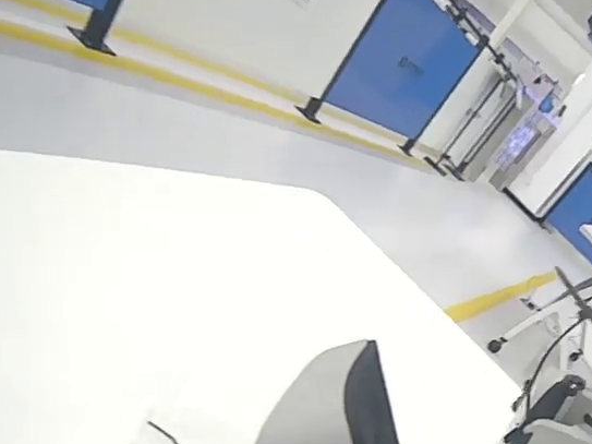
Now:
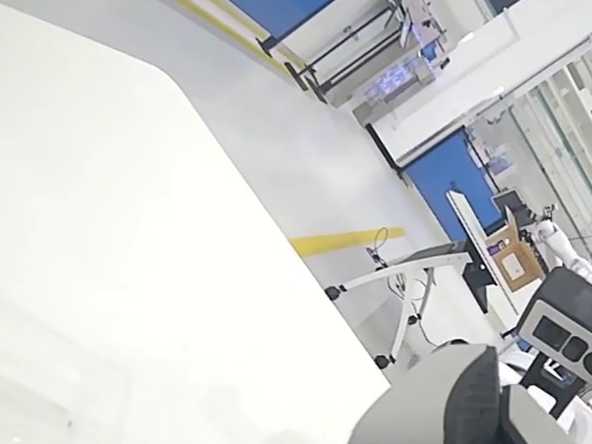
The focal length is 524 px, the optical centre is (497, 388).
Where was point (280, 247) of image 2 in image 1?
[426, 304]
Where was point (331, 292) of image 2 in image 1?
[494, 345]
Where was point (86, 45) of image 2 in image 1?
[257, 185]
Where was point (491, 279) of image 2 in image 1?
out of view
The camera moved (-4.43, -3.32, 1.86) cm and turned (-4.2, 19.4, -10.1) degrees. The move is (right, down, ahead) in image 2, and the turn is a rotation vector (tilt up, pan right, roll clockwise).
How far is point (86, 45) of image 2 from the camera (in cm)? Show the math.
In image 1: (257, 185)
Lens distortion: too large to triangulate
Depth by eye ≈ 47.6 cm
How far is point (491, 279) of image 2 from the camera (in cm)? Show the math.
In image 1: out of view, so can't triangulate
Depth by eye ≈ 242.2 cm
